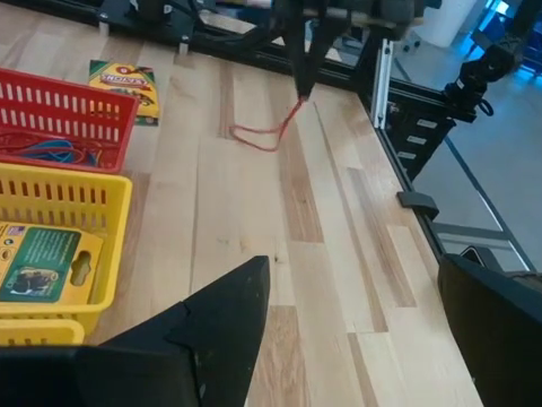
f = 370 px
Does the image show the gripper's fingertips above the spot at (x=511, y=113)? No.
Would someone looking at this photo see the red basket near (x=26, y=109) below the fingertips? No.
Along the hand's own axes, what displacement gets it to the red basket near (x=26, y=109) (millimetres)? Left 287 millimetres, up 27 millimetres, forward 246 millimetres.
